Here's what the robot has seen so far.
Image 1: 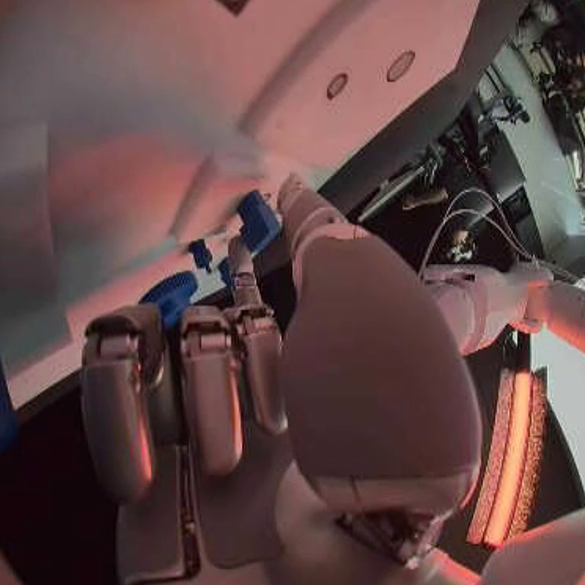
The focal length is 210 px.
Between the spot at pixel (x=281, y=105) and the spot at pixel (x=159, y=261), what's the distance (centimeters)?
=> roughly 11.0 cm
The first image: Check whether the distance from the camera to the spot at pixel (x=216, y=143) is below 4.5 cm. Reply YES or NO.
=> NO
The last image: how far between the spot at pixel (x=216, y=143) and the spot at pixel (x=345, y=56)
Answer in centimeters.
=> roughly 6.3 cm
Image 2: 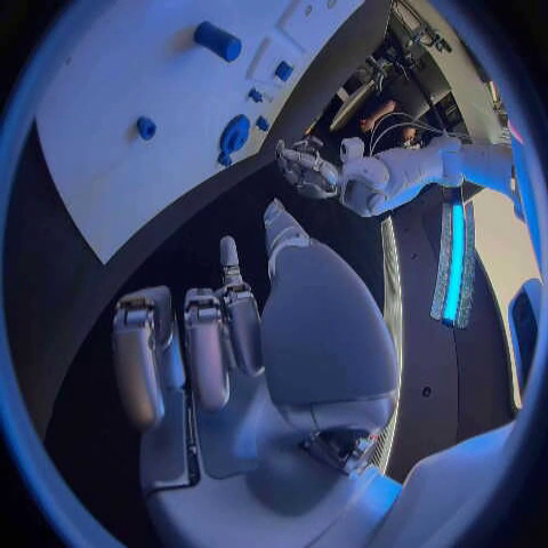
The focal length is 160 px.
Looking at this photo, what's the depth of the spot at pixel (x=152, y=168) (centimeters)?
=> roughly 12.5 cm
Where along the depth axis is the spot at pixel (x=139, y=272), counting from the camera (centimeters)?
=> roughly 23.6 cm
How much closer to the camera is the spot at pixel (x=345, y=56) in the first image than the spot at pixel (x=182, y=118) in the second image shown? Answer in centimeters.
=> 4.5 cm
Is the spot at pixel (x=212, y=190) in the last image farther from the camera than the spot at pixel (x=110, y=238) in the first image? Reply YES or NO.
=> YES
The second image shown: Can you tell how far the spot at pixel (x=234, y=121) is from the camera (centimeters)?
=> roughly 18.7 cm
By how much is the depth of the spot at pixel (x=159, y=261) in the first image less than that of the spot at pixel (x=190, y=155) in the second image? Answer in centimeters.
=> 4.2 cm
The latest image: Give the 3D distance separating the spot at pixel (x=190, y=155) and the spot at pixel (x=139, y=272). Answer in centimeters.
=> roughly 20.2 cm
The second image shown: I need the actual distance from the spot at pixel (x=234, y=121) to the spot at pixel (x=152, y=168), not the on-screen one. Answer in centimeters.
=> roughly 13.4 cm
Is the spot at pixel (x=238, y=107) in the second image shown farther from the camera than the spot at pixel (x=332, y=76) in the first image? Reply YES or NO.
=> YES
